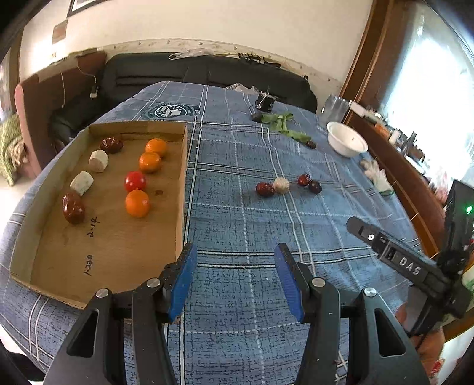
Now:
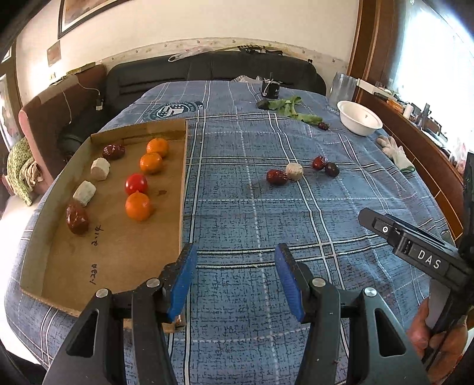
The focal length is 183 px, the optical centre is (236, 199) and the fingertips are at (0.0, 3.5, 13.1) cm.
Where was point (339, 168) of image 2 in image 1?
[321, 186]
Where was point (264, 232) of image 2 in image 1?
[252, 237]
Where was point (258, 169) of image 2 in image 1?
[249, 180]
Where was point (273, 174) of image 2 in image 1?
[263, 187]
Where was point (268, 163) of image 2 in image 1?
[258, 175]
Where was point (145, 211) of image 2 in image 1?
[145, 209]
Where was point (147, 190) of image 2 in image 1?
[145, 188]
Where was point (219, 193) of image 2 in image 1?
[212, 198]
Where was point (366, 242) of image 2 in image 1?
[341, 254]
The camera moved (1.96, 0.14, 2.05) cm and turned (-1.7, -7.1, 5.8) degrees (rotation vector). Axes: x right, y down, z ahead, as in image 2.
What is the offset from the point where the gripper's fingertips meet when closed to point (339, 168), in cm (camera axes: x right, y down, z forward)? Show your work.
In image 1: (321, 186)
Lens distortion: too large to triangulate
Depth by eye ~ 26.3 cm
Right of the camera ~ 16.9 cm
Down from the camera ~ -5.0 cm
From the fingertips = (right, down, depth) - fingertips = (16.9, -5.0, 26.3) - (0.0, 3.5, 13.1) = (16.9, -8.5, 13.2) cm
Is that point where the fingertips would close? no
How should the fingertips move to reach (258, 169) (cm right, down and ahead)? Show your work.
In image 1: (249, 180)
Lens distortion: too large to triangulate
Depth by eye ~ 26.5 cm
Right of the camera = (x - centre x) * depth / focal length = (258 - 236) * 26.5 / 183 = 3.2 cm
Down from the camera = (y - centre y) * depth / focal length = (169 - 199) * 26.5 / 183 = -4.3 cm
From the fingertips = (right, down, depth) - fingertips = (3.2, -4.3, 26.5) - (0.0, 3.5, 13.1) = (3.2, -7.8, 13.4) cm
Is that point where the fingertips would close? no
